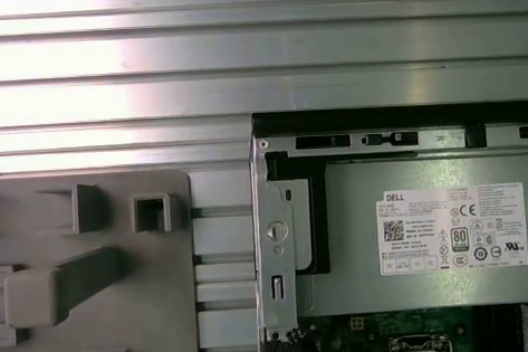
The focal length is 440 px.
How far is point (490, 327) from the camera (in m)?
0.36
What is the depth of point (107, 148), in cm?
37.9
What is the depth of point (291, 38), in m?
0.39
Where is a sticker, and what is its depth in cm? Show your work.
Position in the image: (433, 230)
Edge pixels: (378, 233), (525, 223)
Span in the image = √((525 - 378)² + (233 - 223)²) = 147 px
True span ≈ 7.7 cm
Depth = focal length · true span / span in the image = 440 · 7.7 / 147 = 23.0 cm
